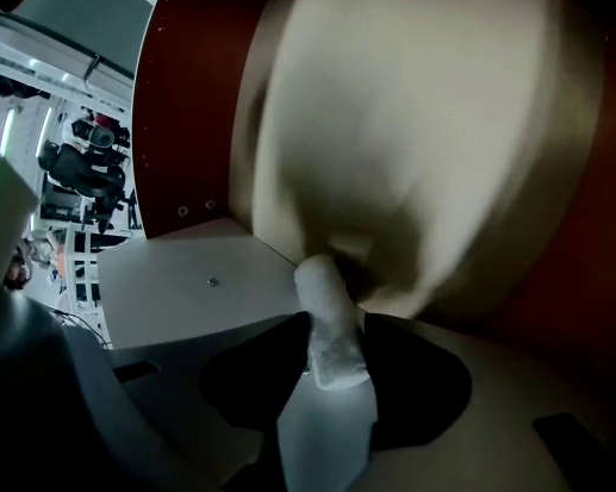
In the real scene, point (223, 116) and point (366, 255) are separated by 7.7 in, point to point.
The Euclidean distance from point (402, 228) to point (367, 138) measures 2.5 in.
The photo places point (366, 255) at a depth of 5.4 in.
